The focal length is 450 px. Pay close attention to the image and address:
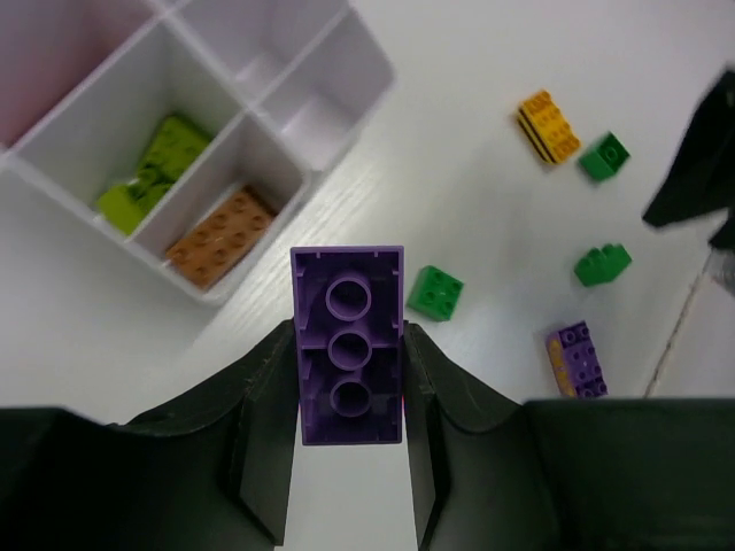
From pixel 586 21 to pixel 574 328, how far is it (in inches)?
12.58

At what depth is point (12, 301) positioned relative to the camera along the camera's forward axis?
0.27 meters

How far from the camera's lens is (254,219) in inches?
11.46

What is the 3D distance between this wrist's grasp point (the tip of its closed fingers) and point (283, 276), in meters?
0.18

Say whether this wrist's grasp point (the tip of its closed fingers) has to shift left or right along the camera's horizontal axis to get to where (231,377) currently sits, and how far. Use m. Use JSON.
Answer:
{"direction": "left", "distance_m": 0.023}

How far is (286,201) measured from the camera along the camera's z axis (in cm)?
30.5

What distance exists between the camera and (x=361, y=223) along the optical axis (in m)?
0.34

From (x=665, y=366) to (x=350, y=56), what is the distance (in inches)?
14.92

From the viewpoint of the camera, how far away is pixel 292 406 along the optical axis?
12.1 centimetres

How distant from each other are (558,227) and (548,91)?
13.4 cm

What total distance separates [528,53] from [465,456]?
46.2cm

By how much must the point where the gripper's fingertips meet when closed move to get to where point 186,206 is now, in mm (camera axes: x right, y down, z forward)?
(-97, -58, 102)

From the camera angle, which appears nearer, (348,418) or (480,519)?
(480,519)

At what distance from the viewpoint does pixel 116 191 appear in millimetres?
259

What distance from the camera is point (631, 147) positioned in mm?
445

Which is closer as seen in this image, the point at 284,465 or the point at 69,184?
the point at 284,465

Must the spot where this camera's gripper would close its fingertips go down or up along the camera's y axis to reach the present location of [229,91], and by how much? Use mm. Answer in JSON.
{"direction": "up", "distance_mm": 115}

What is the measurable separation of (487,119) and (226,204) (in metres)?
0.24

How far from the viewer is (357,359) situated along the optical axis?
0.430ft

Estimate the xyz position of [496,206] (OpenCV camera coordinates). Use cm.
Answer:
(10.7, -6.0, 38.4)

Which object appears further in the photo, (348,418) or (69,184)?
(69,184)

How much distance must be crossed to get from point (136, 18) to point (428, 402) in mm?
239

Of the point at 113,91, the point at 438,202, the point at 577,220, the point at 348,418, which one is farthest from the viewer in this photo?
the point at 577,220

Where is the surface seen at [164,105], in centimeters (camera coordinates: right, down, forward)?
(-12.4, -10.3, 26.8)

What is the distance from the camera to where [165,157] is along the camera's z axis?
0.28 m

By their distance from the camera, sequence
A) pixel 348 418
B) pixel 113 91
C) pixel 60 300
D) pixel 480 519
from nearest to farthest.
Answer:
pixel 480 519 → pixel 348 418 → pixel 113 91 → pixel 60 300

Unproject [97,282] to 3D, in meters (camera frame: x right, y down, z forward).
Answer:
(-0.173, 0.004, 0.281)
